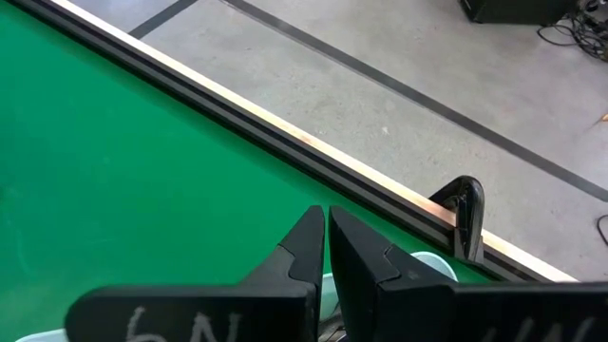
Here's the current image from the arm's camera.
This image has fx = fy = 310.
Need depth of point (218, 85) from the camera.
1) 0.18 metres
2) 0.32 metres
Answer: 2
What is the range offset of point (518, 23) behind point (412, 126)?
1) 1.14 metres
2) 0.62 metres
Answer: 2
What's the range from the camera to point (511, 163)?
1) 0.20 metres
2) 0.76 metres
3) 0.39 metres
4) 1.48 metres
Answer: 4
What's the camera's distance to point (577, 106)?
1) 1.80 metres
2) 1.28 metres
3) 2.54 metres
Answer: 1
